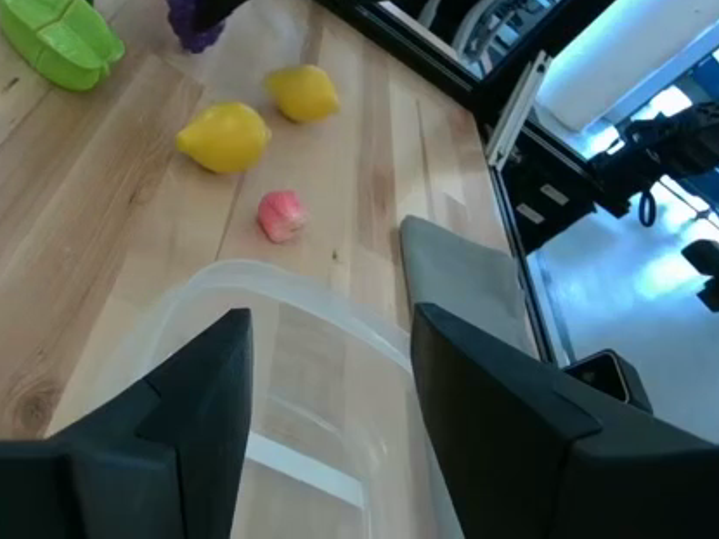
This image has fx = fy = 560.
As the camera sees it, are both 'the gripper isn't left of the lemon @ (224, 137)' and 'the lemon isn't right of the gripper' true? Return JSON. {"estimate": "yes"}
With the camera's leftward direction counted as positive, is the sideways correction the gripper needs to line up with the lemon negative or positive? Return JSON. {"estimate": "positive"}
